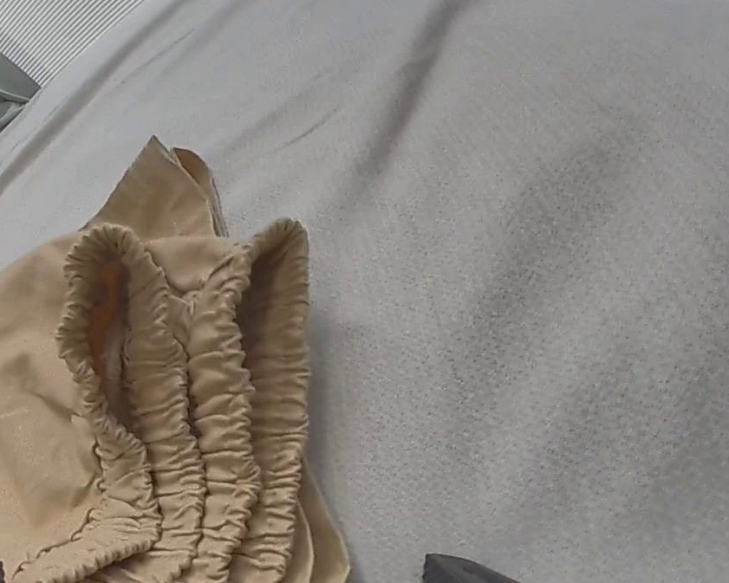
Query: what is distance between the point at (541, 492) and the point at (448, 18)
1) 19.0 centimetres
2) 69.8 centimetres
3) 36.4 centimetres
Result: 1)
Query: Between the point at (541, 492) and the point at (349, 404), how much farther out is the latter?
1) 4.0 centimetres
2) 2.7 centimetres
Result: 2)
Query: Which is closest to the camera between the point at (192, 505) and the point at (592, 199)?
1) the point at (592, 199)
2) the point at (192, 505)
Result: 2)
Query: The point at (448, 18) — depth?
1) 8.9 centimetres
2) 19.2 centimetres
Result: 2)
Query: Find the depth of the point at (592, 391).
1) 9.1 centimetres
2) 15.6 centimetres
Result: 1)
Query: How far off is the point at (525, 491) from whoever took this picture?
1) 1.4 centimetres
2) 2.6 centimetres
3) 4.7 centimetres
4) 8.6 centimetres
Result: 4)
